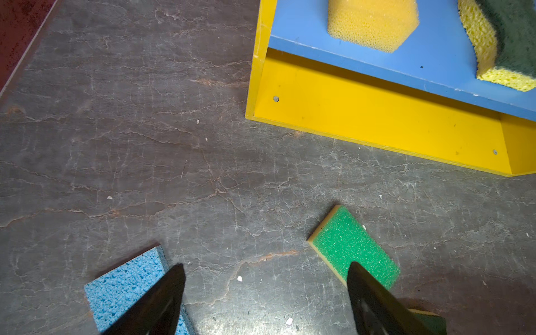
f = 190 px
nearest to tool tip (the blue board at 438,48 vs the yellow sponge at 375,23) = The yellow sponge
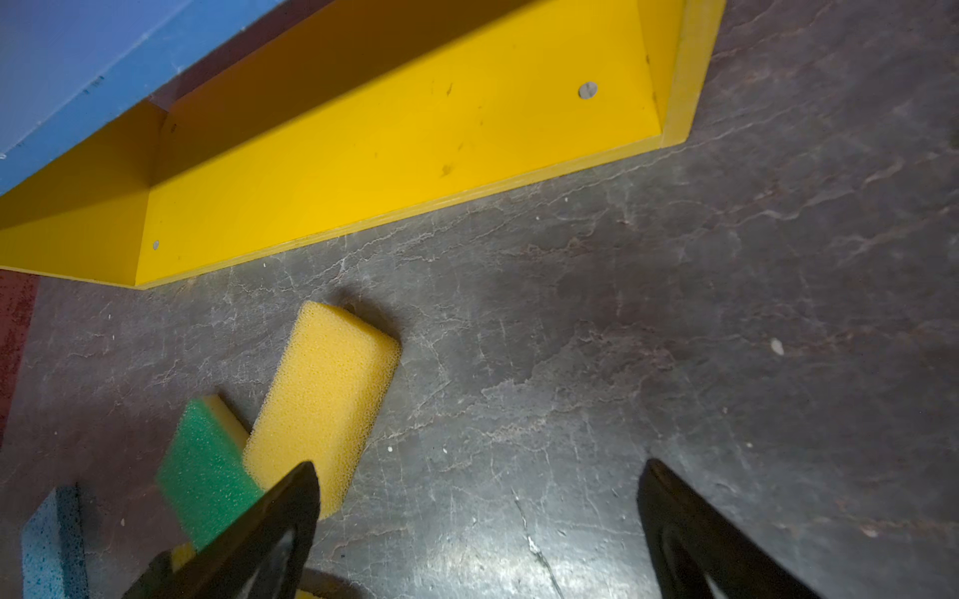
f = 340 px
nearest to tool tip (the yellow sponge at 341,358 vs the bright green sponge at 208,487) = The yellow sponge
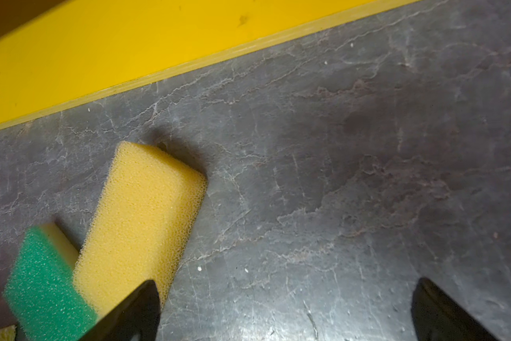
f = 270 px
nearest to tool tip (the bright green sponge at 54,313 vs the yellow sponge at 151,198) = The yellow sponge
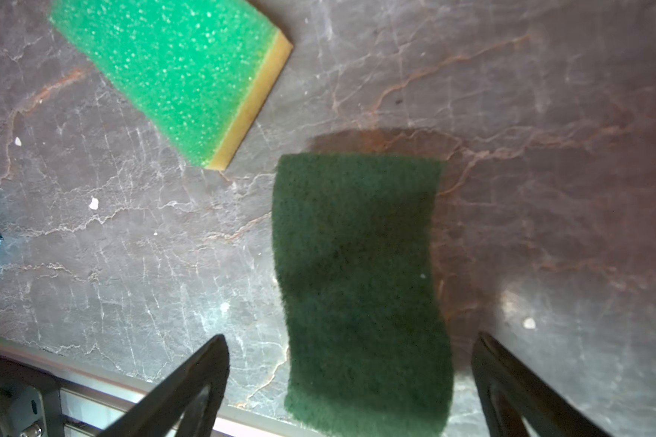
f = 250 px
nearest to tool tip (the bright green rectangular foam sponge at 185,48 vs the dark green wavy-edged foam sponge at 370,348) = The dark green wavy-edged foam sponge
